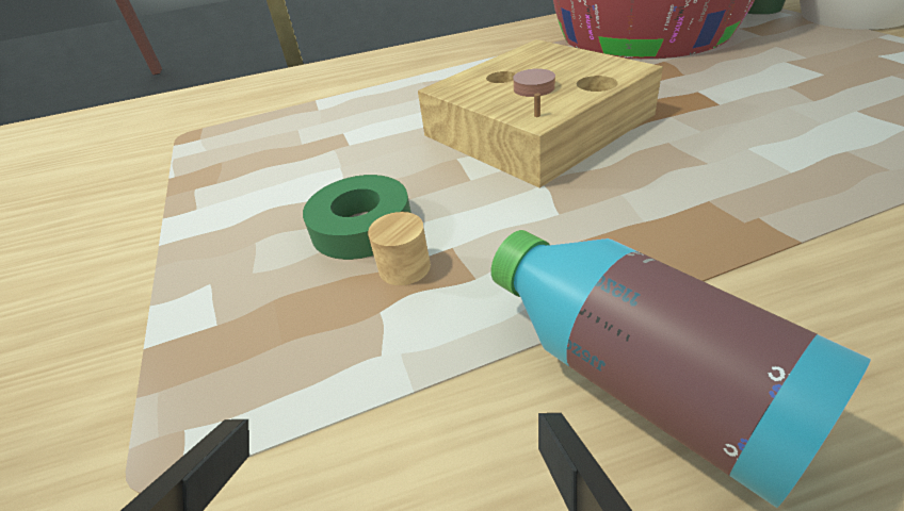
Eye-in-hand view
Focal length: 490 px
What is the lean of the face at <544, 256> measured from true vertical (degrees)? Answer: 57
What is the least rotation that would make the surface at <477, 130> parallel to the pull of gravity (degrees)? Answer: 0
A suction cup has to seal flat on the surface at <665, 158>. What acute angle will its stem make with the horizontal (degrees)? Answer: 90
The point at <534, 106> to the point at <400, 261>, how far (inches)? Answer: 6
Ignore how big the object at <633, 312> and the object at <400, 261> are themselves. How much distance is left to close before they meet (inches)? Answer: 2
